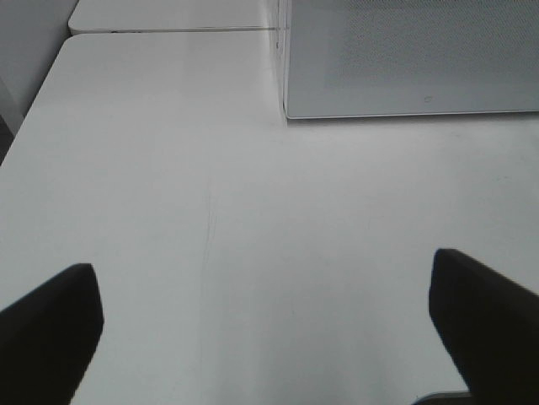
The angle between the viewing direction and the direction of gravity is 39°.
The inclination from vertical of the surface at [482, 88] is 2°.
